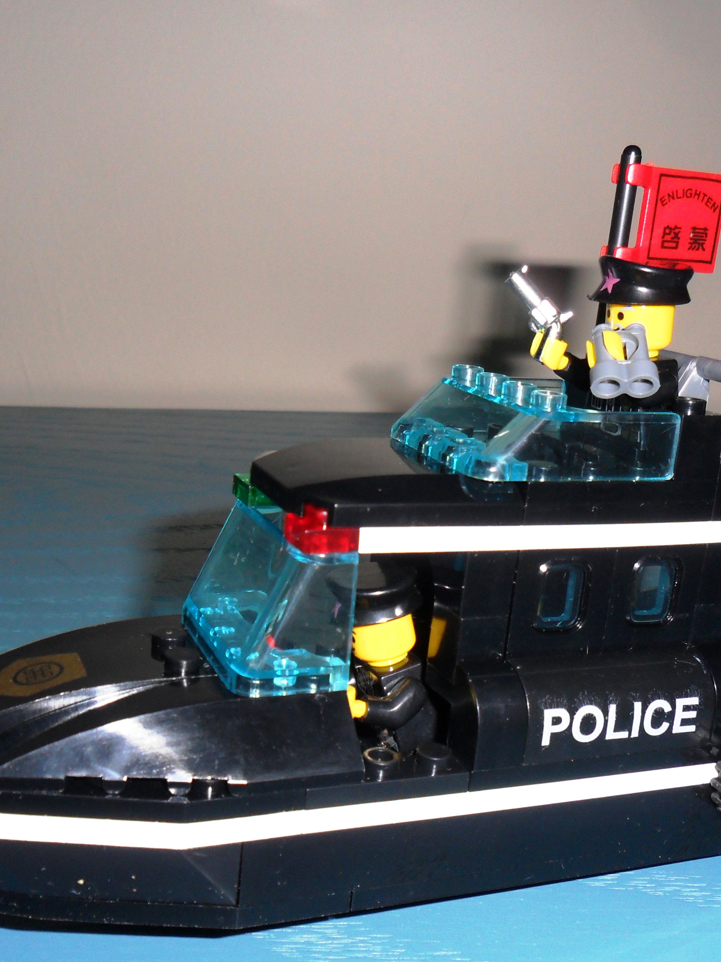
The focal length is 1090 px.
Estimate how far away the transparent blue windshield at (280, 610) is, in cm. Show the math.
Opposite edges: (240, 499), (240, 694)
Physical span: about 2.8 cm
Span in the image = 694 - 499 = 195 px
Depth = focal length * physical span / span in the image = 1090 * 2.8 / 195 = 15.7 cm
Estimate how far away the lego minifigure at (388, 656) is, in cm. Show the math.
Opposite edges: (386, 562), (386, 729)
Physical span: about 2.6 cm
Span in the image = 729 - 562 = 167 px
Depth = focal length * physical span / span in the image = 1090 * 2.6 / 167 = 17.0 cm
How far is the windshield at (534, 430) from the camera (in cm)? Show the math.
Opposite edges: (397, 419), (675, 463)
Physical span: about 4.2 cm
Span in the image = sqrt((675 - 397)^2 + (463 - 419)^2) = 281 px
Depth = focal length * physical span / span in the image = 1090 * 4.2 / 281 = 16.3 cm
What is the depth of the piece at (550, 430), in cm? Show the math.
Opposite edges: (404, 413), (676, 457)
Physical span: about 4.2 cm
Span in the image = sqrt((676 - 404)^2 + (457 - 413)^2) = 276 px
Depth = focal length * physical span / span in the image = 1090 * 4.2 / 276 = 16.6 cm
